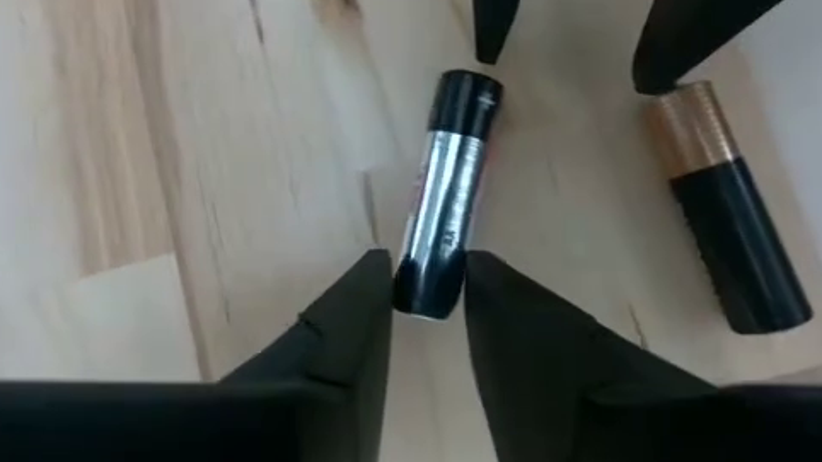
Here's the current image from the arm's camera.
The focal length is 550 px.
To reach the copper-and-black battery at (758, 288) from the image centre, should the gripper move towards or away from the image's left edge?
Away from.
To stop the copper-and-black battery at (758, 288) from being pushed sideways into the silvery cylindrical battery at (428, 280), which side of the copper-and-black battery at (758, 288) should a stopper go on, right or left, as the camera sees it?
Left.
